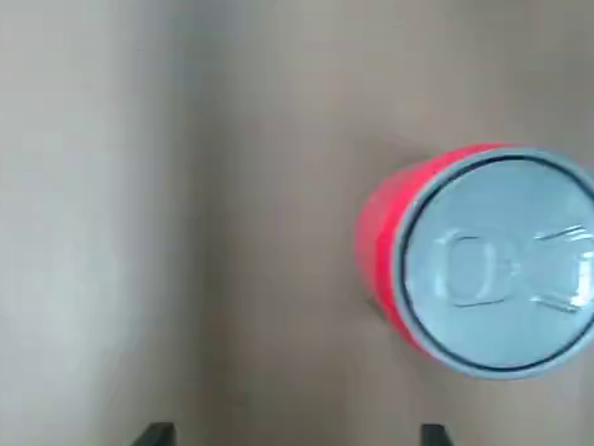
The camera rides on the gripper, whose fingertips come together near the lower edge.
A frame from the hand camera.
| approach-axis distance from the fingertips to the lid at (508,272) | 19.6 centimetres |
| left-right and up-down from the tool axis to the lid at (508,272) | 13.4 centimetres right, 3.1 centimetres up |
